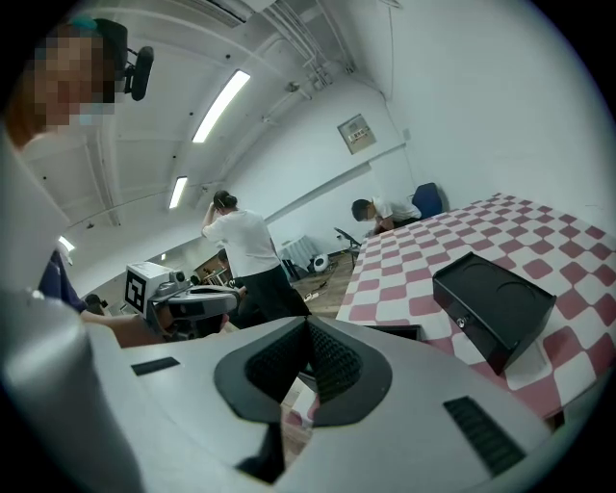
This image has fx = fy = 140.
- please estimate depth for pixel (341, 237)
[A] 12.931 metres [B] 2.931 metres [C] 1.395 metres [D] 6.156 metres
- B
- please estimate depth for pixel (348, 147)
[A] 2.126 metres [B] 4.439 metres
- A
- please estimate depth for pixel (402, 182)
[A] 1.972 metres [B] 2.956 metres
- A
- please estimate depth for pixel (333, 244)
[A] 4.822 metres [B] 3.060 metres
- B
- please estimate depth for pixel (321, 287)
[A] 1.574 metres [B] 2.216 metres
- B
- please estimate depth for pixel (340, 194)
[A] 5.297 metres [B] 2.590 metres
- B
